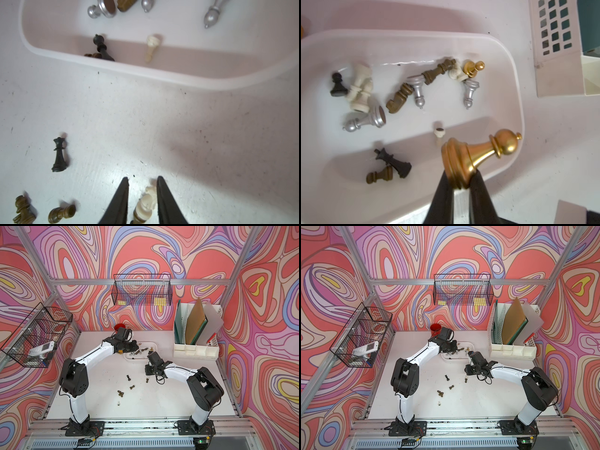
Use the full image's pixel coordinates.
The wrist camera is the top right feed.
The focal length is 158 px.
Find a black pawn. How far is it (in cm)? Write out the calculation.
Location: (338, 85)
Edge pixels: (338, 96), (340, 74)
Size in pixels = √((340 − 338)² + (96 − 74)²) = 22 px
Actual size ≈ 2.3 cm
Distance = focal length × actual size / size in pixels = 158 × 2.3 / 22 = 16.5 cm
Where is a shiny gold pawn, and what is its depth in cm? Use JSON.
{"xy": [477, 157], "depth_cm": 8.9}
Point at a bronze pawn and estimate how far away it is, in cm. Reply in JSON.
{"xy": [379, 175], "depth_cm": 18.6}
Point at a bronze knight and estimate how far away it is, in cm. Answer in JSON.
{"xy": [398, 99], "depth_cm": 19.6}
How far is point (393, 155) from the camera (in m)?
0.19
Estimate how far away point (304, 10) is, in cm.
17.4
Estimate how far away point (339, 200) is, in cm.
14.9
